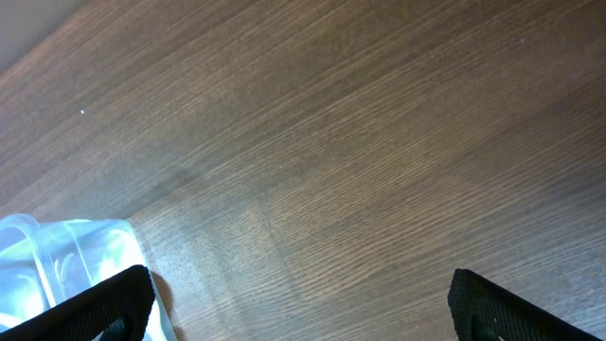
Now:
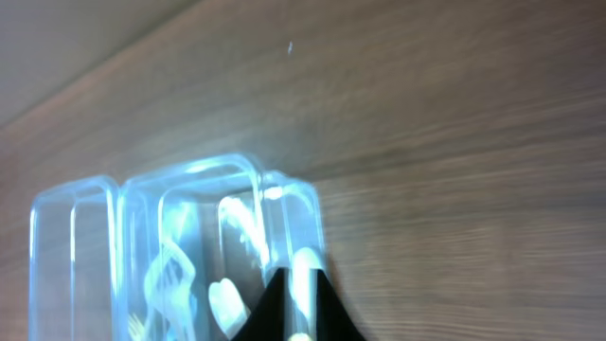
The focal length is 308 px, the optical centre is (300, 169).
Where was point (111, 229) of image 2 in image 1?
out of view
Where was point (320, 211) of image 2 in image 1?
[139, 240]
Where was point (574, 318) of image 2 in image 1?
[311, 251]
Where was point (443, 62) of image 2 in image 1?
[193, 97]
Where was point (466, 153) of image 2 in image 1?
[224, 160]
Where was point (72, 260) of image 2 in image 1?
out of view
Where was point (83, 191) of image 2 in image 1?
out of view
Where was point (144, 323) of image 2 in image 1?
out of view
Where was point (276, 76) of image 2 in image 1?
[77, 137]
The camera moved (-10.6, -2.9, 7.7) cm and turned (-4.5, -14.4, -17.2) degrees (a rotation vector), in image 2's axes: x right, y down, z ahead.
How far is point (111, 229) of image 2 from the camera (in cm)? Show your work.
Same point in image 1: out of view, so can't triangulate
Estimated depth ~ 39.2 cm
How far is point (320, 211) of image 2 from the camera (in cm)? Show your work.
Same point in image 1: (139, 240)
Lens distortion: small
Corrected for the turn = (139, 240) rotated by (4.5, 14.4, 17.2) degrees = (219, 175)
Parallax in x = 219 - 320 = -101 px
Pixels from centre = 219 - 300 = -81 px
Depth = (focal length * move right - pixels from centre * move ahead) / parallax = (308 * (-10.6) - (-81) * 7.7) / (-101) = (-3264.8 - (-623.7)) / (-101) = -2641.1 / (-101) = 26.1 cm
